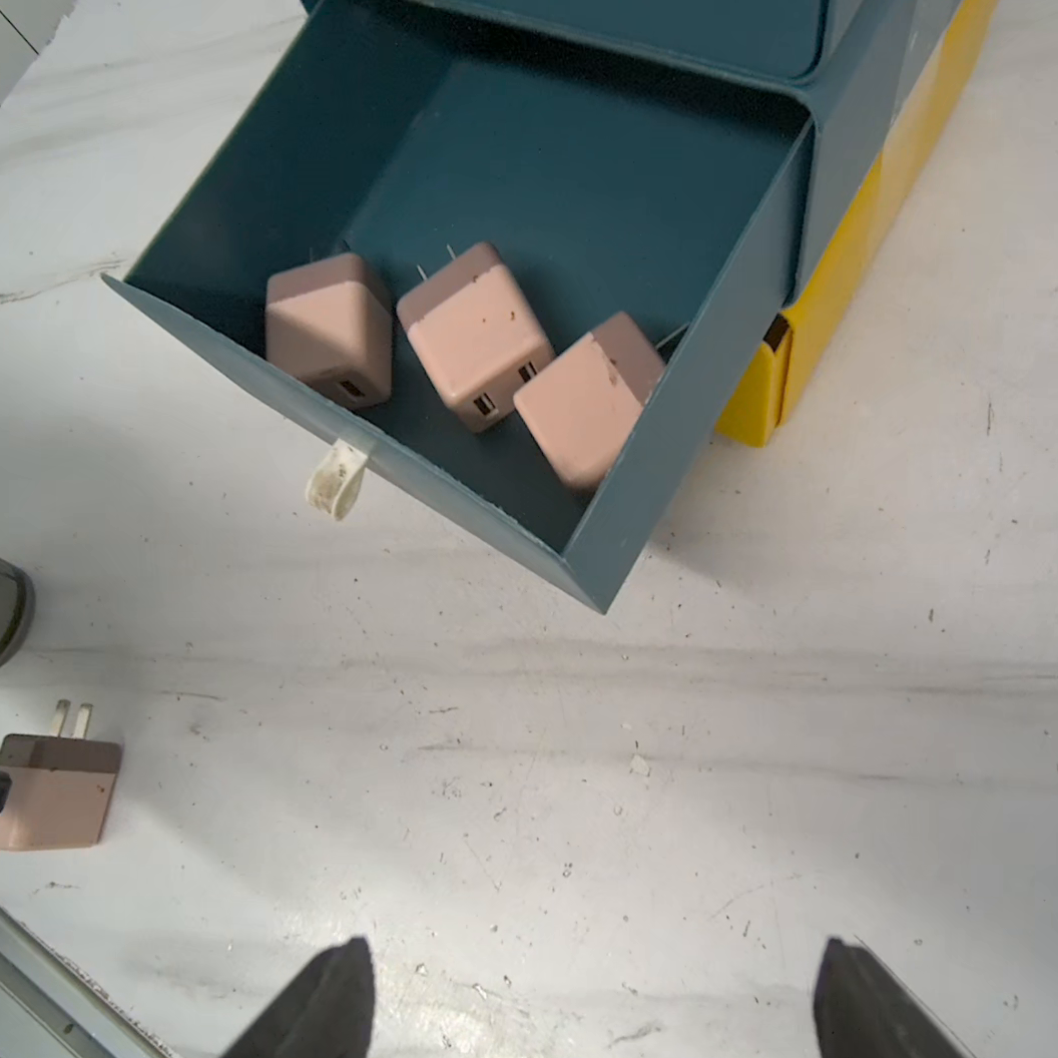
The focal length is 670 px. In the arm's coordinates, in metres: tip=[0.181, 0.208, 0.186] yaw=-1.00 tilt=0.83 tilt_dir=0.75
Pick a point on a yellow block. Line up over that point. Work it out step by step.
Yellow block: pixel (774, 381)
Going straight down, the gripper lands at: (687, 912)
Offset right in the picture: about 0.045 m
Offset up in the picture: about 0.177 m
Picture right, in the arm's axes = (cos(yaw), sin(yaw)) = (cos(-1.00), sin(-1.00)) = (0.540, -0.841)
Picture up, in the arm's axes = (-sin(yaw), cos(yaw)) = (0.841, 0.540)
Move = offset right * picture right + offset up * picture up = 0.045 * (0.540, -0.841) + 0.177 * (0.841, 0.540) = (0.173, 0.058) m
Goal = tip + move = (0.181, 0.208) + (0.173, 0.058) = (0.354, 0.266) m
Distance to move = sqrt(0.173^2 + 0.058^2) = 0.182 m
Lined up before moving (within 0.02 m)? 0.182 >= 0.02, so no
